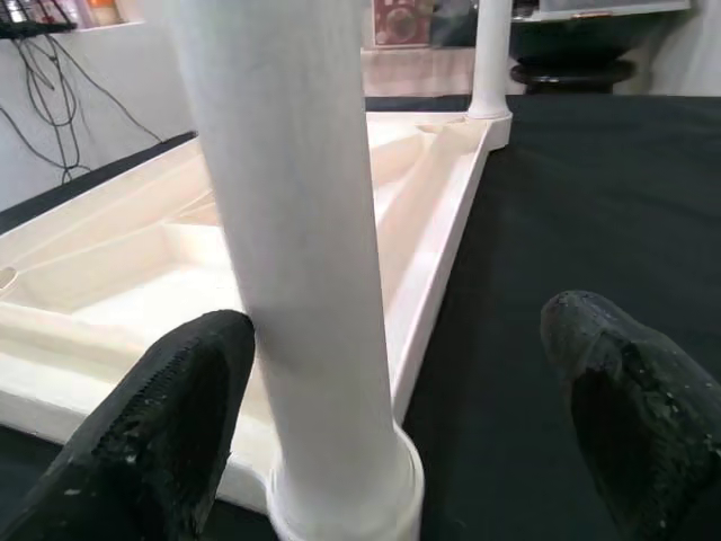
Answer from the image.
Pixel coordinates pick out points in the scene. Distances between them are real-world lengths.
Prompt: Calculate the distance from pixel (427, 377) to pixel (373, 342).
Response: 13.0cm.

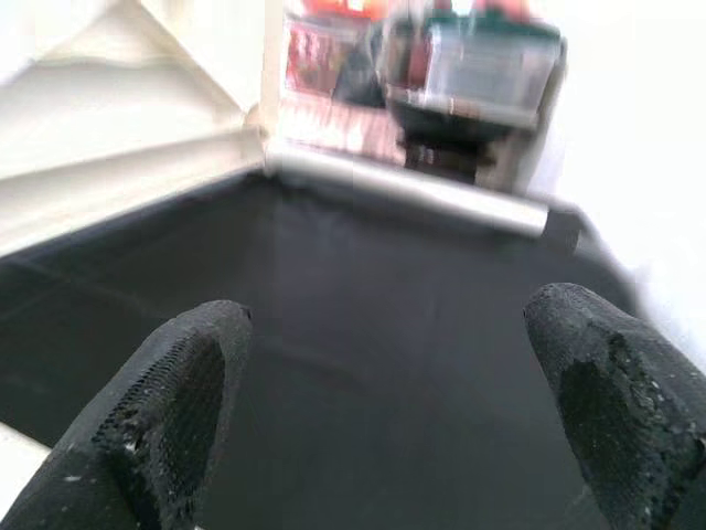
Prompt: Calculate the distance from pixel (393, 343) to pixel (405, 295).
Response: 7.8cm.

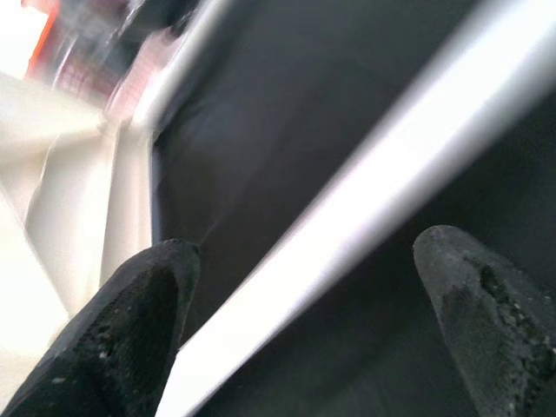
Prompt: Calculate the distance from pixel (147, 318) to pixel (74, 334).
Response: 1.3cm.

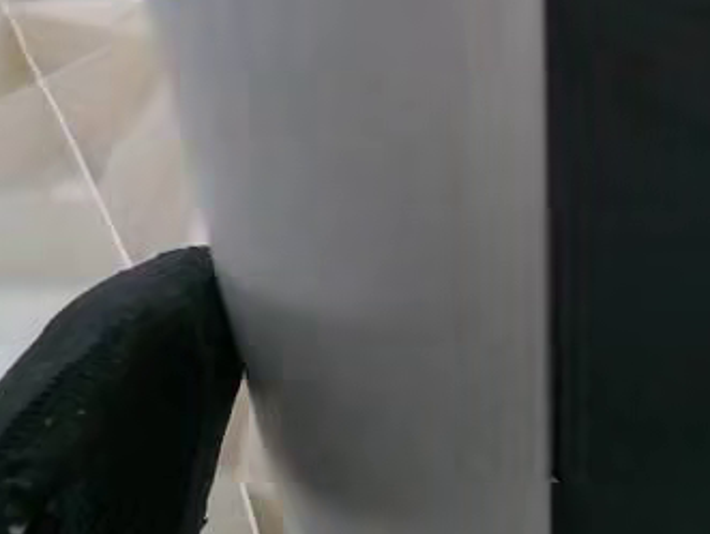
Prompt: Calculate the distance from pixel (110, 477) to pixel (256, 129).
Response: 2.9cm.

